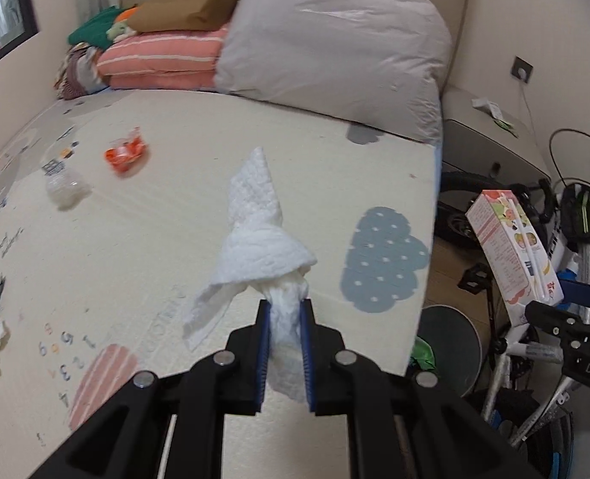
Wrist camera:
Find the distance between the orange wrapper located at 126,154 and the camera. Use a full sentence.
Along the camera's viewing axis, the orange wrapper located at 126,154 is 37.8 cm out.
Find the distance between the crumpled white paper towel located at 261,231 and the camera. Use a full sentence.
Along the camera's viewing axis, the crumpled white paper towel located at 261,231 is 12.3 cm out.
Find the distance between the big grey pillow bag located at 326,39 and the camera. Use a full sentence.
Along the camera's viewing axis, the big grey pillow bag located at 326,39 is 36.7 cm out.
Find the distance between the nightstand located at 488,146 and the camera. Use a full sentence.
Along the camera's viewing axis, the nightstand located at 488,146 is 58.2 cm out.
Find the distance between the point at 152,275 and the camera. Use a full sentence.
Along the camera's viewing axis, the point at 152,275 is 29.3 cm out.
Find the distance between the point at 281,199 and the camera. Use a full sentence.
Along the camera's viewing axis, the point at 281,199 is 36.5 cm out.
